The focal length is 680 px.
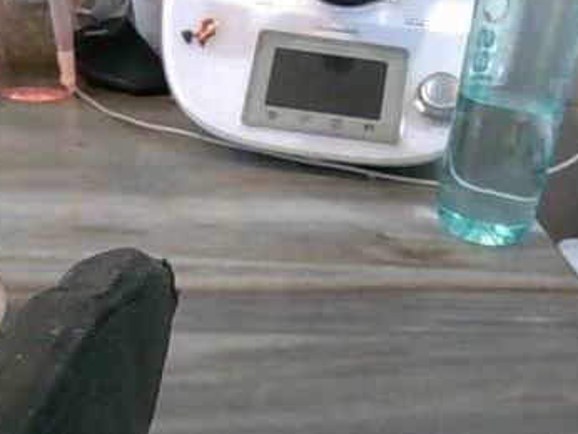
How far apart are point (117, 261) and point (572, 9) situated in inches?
14.49

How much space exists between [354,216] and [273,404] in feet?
0.709

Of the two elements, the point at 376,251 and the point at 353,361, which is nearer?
the point at 353,361

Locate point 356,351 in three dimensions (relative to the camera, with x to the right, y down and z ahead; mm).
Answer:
(32, 64, 318)

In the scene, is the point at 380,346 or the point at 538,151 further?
the point at 538,151

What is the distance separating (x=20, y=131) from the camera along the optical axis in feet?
1.909

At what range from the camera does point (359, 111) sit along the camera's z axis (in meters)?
0.533

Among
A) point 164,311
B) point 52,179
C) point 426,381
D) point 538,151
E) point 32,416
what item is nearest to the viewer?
point 32,416

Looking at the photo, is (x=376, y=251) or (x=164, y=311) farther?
(x=376, y=251)

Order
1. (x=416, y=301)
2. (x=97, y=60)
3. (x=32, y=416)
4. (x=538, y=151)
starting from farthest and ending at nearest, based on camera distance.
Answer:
(x=97, y=60), (x=538, y=151), (x=416, y=301), (x=32, y=416)

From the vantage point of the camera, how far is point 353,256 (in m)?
0.413

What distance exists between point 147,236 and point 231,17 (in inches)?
9.32

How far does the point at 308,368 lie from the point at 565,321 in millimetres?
157

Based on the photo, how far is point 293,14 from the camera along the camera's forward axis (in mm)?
568

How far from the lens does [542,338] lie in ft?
1.124

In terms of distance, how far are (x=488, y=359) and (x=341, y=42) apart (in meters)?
0.321

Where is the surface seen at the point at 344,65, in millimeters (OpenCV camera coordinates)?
(45, -121, 548)

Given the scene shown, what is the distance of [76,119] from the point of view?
24.55 inches

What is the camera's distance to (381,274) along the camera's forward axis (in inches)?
15.44

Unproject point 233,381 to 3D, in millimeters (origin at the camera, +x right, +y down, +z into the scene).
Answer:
(-24, 71, 290)

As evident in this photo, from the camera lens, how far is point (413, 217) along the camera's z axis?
1.567 ft

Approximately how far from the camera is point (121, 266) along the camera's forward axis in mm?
92

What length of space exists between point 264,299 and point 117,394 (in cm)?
27.8
